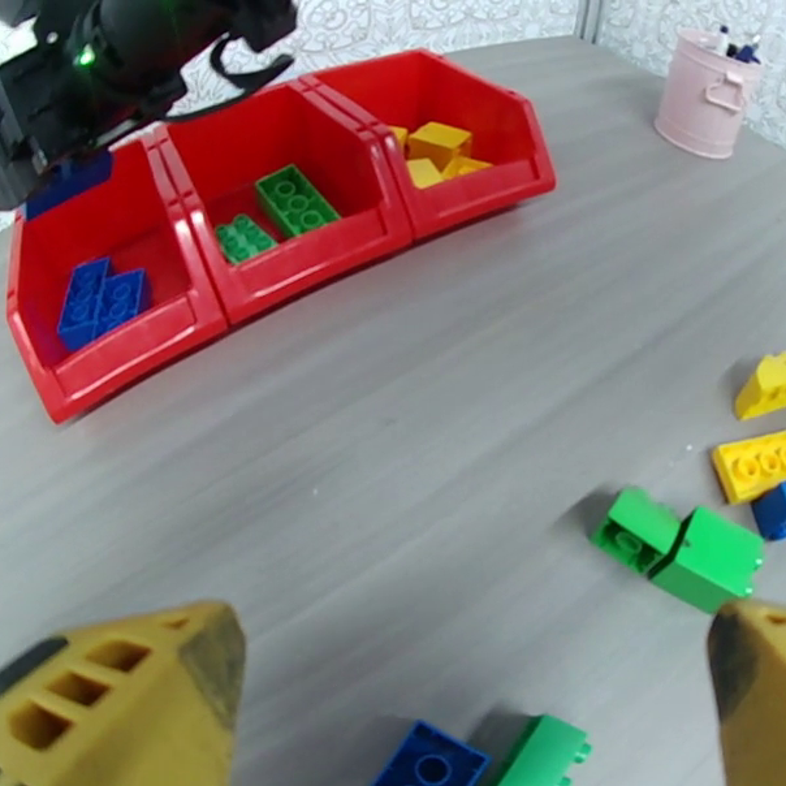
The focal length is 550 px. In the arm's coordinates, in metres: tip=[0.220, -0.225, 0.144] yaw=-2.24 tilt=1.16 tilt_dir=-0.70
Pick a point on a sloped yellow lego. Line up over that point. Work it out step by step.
Sloped yellow lego: at (781, 384)
Going straight down, the gripper lands at: (445, 703)
Offset right in the image ≈ 0.187 m
Offset up in the image ≈ 0.150 m
Image right, in the arm's axes = (cos(yaw), sin(yaw)) = (cos(-2.24), sin(-2.24)) = (-0.620, -0.784)
Image up, in the arm's axes = (-sin(yaw), cos(yaw)) = (0.784, -0.620)
Move = offset right × image right + offset up × image up = 0.187 × (-0.620, -0.784) + 0.150 × (0.784, -0.620) = (0.002, -0.240) m
Target = tip + move = (0.220, -0.225) + (0.002, -0.240) = (0.222, -0.465) m
Distance to move = √(0.002² + (-0.240)²) = 0.240 m
Lined up to begin with (within 0.02 m)? 0.240 ≥ 0.02, so no
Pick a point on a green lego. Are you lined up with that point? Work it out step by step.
Green lego: at (547, 752)
Going straight down, the gripper lands at: (445, 703)
Offset right in the image ≈ 0.036 m
Offset up in the image ≈ -0.023 m
Image right, in the arm's axes = (cos(yaw), sin(yaw)) = (cos(-2.24), sin(-2.24)) = (-0.620, -0.784)
Image up, in the arm's axes = (-sin(yaw), cos(yaw)) = (0.784, -0.620)
Move = offset right × image right + offset up × image up = 0.036 × (-0.620, -0.784) + (-0.023) × (0.784, -0.620) = (-0.040, -0.014) m
Target = tip + move = (0.220, -0.225) + (-0.040, -0.014) = (0.180, -0.239) m
Distance to move = √((-0.040)² + (-0.014)²) = 0.042 m
Lined up (within 0.02 m)? 0.042 ≥ 0.02, so no
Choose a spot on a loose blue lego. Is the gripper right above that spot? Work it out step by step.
Loose blue lego: at (431, 763)
Going straight down, the gripper lands at: (445, 703)
Offset right in the image ≈ -0.007 m
Offset up in the image ≈ -0.027 m
Image right, in the arm's axes = (cos(yaw), sin(yaw)) = (cos(-2.24), sin(-2.24)) = (-0.620, -0.784)
Image up, in the arm's axes = (-sin(yaw), cos(yaw)) = (0.784, -0.620)
Move = offset right × image right + offset up × image up = -0.007 × (-0.620, -0.784) + (-0.027) × (0.784, -0.620) = (-0.017, 0.022) m
Target = tip + move = (0.220, -0.225) + (-0.017, 0.022) = (0.203, -0.203) m
Distance to move = √((-0.017)² + 0.022²) = 0.028 m
Lined up (within 0.02 m)? 0.028 ≥ 0.02, so no
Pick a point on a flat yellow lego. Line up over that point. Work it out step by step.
Flat yellow lego: at (764, 462)
Going straight down, the gripper lands at: (445, 703)
Offset right in the image ≈ 0.175 m
Offset up in the image ≈ 0.113 m
Image right, in the arm's axes = (cos(yaw), sin(yaw)) = (cos(-2.24), sin(-2.24)) = (-0.620, -0.784)
Image up, in the arm's axes = (-sin(yaw), cos(yaw)) = (0.784, -0.620)
Move = offset right × image right + offset up × image up = 0.175 × (-0.620, -0.784) + 0.113 × (0.784, -0.620) = (-0.020, -0.207) m
Target = tip + move = (0.220, -0.225) + (-0.020, -0.207) = (0.200, -0.432) m
Distance to move = √((-0.020)² + (-0.207)²) = 0.208 m
Lined up to begin with (within 0.02 m)? 0.208 ≥ 0.02, so no
